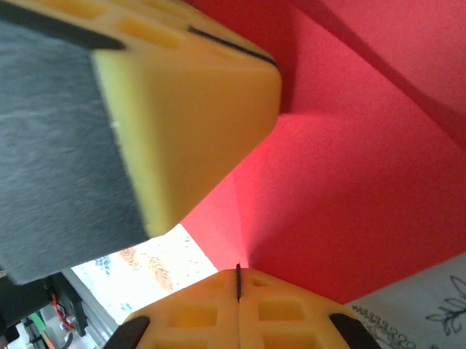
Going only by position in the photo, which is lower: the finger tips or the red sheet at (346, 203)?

the finger tips

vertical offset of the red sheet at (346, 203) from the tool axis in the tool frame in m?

0.036 up

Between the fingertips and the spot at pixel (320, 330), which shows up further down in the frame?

the spot at pixel (320, 330)

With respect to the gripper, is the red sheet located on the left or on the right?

right

